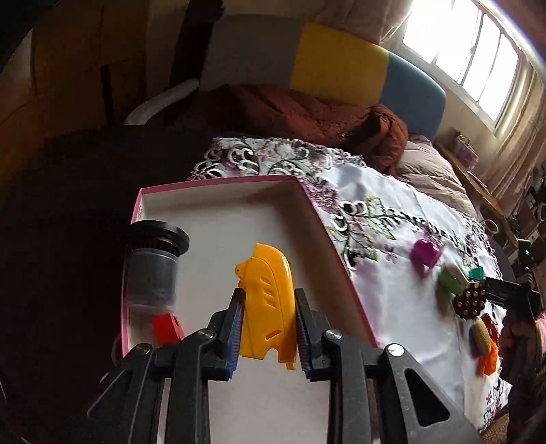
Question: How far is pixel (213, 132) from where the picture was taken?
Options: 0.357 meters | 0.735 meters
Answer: 0.357 meters

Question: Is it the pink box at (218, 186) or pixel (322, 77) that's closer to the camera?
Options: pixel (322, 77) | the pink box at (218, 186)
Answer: the pink box at (218, 186)

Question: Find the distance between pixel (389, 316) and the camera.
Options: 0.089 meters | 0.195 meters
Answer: 0.195 meters

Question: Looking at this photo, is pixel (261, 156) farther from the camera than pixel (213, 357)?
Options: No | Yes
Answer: Yes

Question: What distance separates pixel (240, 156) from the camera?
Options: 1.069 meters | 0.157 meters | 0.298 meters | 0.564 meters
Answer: 0.298 meters

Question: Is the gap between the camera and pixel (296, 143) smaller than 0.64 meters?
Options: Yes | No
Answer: Yes

